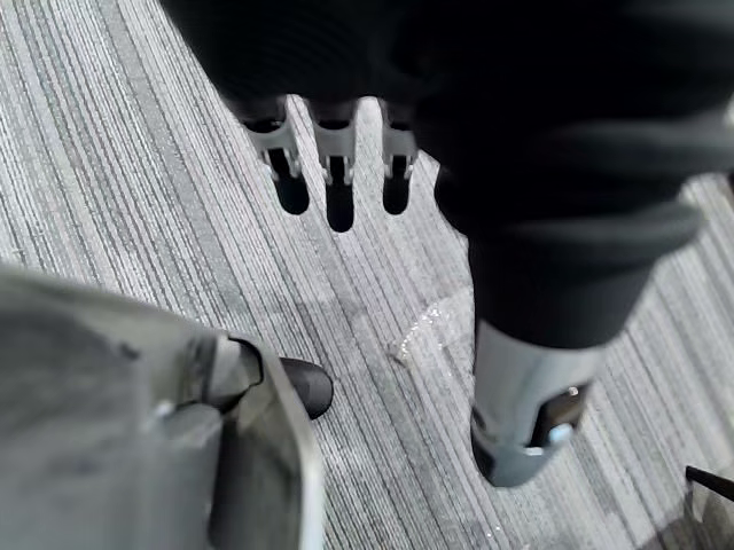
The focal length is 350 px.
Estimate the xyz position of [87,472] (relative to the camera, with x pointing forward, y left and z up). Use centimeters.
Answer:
(8.0, 6.7, -4.4)

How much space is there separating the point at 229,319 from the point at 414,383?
220 millimetres

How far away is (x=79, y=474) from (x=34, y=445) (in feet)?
0.044

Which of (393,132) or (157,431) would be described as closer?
(157,431)

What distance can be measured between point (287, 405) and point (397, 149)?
10.5cm

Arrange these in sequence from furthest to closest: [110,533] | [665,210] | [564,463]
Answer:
[564,463] > [110,533] > [665,210]

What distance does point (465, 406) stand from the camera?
16.83 inches

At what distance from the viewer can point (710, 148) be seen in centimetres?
4.3

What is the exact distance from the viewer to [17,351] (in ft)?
0.302

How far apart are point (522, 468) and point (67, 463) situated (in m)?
0.102

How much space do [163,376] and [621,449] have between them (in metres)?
0.612

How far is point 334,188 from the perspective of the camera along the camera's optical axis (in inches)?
6.33

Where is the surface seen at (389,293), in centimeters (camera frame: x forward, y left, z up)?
(42.7, -1.5, -1.2)

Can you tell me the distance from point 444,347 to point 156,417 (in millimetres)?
379

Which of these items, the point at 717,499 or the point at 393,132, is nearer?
the point at 393,132

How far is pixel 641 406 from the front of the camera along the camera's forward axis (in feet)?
1.742

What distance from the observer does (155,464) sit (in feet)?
0.269

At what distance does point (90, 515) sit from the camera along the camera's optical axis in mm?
76

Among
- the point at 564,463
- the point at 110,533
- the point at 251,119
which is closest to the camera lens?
the point at 110,533

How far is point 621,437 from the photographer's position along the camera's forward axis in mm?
503

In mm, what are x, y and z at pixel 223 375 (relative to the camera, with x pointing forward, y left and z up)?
(96, 43, -25)

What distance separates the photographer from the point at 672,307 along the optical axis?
0.615 metres
